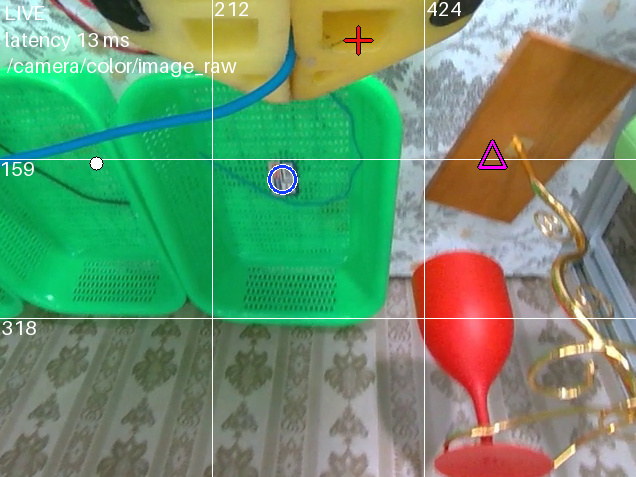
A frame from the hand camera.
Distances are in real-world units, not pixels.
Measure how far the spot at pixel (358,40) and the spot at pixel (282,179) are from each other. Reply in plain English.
approx 48.9 cm
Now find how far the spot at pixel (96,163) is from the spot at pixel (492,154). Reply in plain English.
Around 48.4 cm, point to point.
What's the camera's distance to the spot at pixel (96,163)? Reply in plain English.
It's roughly 55.8 cm from the lens.
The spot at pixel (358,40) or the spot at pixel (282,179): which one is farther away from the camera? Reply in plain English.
Looks like the spot at pixel (282,179).
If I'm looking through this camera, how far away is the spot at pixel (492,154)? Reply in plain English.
Approximately 50.2 cm.
